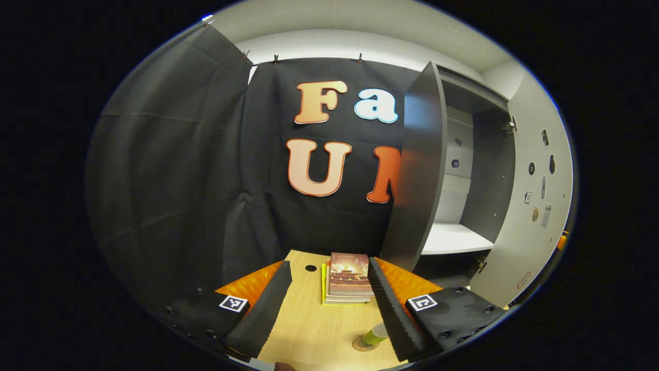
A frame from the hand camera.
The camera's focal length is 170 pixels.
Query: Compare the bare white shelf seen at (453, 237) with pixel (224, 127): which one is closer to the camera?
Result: bare white shelf seen at (453, 237)
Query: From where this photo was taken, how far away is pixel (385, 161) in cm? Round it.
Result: 73
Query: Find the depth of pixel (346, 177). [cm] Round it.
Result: 78
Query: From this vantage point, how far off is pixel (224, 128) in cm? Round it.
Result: 61
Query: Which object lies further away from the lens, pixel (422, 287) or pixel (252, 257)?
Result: pixel (252, 257)
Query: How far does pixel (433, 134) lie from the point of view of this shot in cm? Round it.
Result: 35
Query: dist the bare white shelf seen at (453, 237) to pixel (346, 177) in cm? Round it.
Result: 56
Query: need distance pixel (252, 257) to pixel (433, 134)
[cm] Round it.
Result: 104
